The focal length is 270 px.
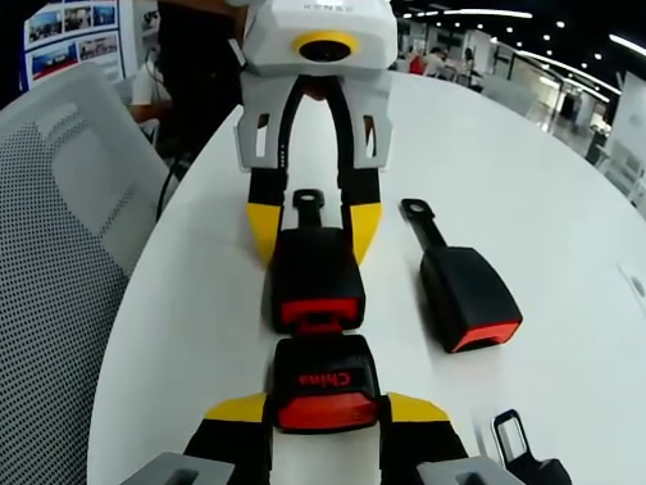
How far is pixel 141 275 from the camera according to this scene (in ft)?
0.61

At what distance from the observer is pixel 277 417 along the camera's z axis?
0.324ft

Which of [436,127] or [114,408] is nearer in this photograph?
[114,408]

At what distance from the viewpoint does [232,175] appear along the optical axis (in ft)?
0.99

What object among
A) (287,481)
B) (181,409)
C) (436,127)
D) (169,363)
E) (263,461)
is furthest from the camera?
(436,127)

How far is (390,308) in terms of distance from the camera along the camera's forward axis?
0.568 ft

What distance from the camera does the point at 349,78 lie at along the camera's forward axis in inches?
5.97

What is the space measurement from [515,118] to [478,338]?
107.9 centimetres

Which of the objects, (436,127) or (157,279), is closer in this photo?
(157,279)

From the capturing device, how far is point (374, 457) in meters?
0.10

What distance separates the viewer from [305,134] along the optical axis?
1.306 feet

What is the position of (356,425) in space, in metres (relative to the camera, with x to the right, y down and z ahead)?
(0.016, 0.081, 0.101)

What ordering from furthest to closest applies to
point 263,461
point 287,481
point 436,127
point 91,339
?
point 436,127, point 91,339, point 287,481, point 263,461

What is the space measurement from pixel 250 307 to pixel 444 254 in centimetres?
13.6

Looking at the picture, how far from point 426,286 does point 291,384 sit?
0.12m

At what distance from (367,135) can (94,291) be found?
0.987 feet

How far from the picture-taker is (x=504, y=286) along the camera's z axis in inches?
5.85

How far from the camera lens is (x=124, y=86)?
141.0 centimetres

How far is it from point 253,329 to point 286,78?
0.15 metres

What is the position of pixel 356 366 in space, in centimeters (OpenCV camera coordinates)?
(1.6, 5.5, 11.3)

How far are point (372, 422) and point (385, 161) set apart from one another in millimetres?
156

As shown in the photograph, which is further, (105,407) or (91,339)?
(91,339)

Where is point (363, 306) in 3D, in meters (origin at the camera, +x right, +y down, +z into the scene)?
(0.023, 0.035, 0.148)
